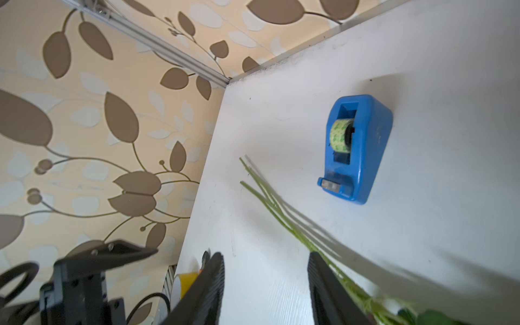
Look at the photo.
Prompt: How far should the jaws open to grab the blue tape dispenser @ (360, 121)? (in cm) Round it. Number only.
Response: 7

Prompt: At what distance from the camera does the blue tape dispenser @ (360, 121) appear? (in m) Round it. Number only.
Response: 0.19

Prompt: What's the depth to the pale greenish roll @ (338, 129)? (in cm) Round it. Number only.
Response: 20

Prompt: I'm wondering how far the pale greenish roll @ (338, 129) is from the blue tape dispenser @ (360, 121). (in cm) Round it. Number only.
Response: 2

